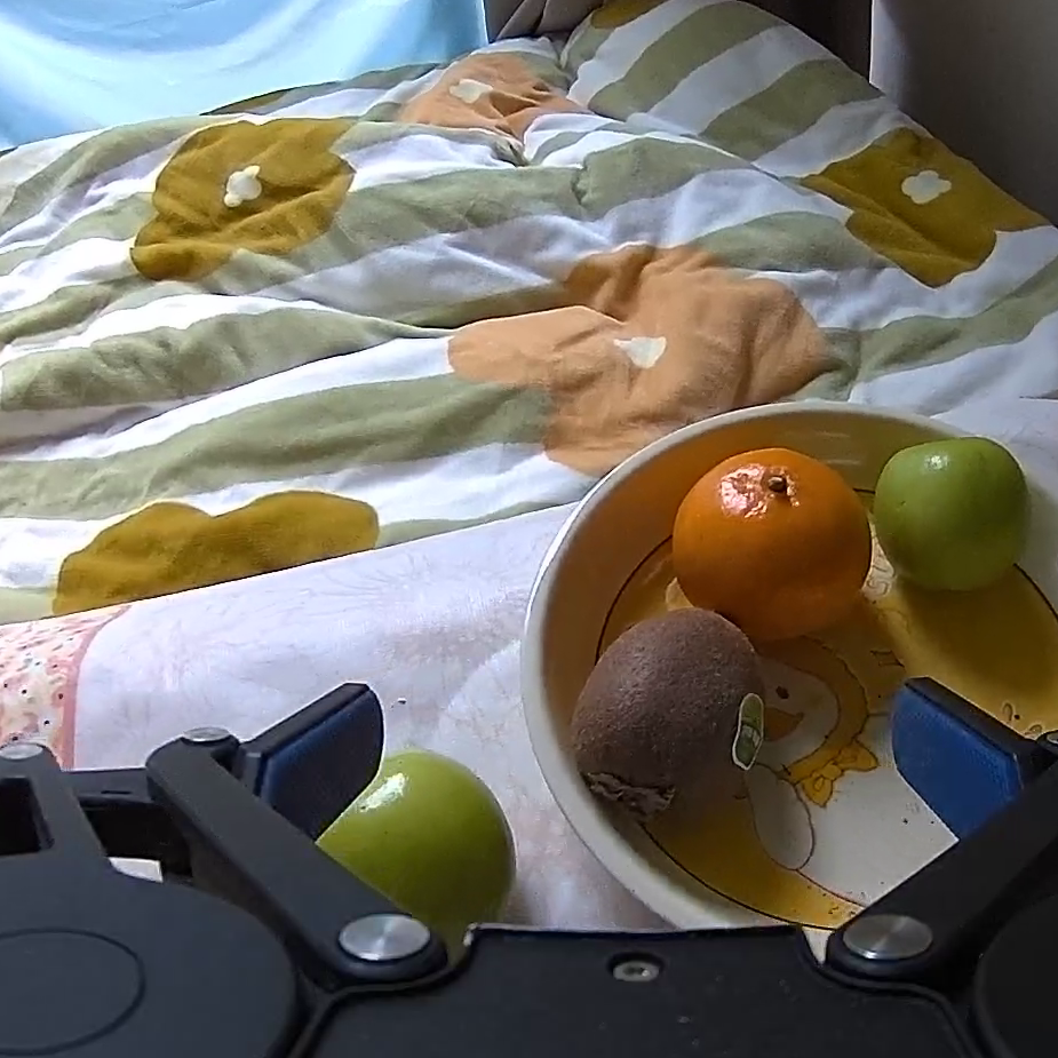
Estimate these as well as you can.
direct distance the kiwi located at (659, 703)–the green fruit located at (951, 507) (centimetres) = 12
breadth of the small orange located at (773, 538) (centimetres) = 6
width (the kiwi located at (659, 703)) (centimetres) = 4
the kiwi located at (659, 703) actual length (centimetres) = 6
the small orange located at (773, 538) z-depth (centimetres) = 25
the kiwi located at (659, 703) depth (from camera) (centimetres) = 22
